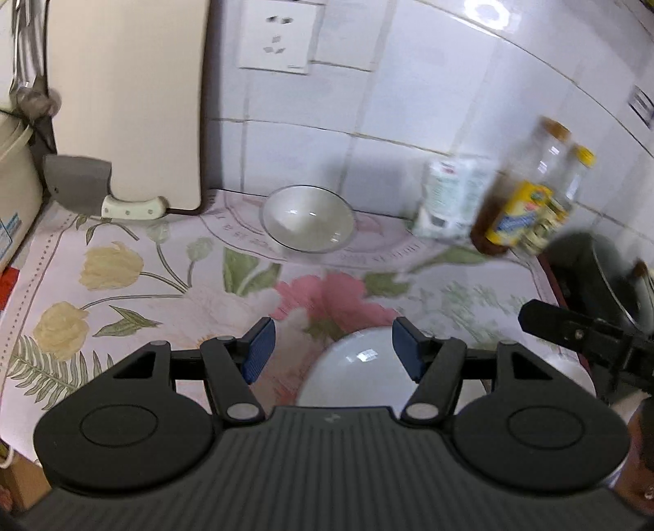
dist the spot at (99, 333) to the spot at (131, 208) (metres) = 0.190
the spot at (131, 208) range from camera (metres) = 0.374
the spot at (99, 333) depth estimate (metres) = 0.272
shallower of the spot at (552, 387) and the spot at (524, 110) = spot at (552, 387)
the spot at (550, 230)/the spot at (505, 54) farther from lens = spot at (550, 230)
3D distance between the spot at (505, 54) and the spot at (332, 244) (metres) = 0.353
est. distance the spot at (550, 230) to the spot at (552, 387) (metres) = 0.526
